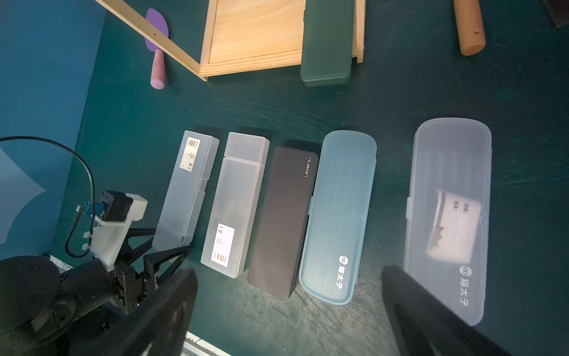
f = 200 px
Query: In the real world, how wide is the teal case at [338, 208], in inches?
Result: 3.0 in
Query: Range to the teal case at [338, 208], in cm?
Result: 27.6 cm
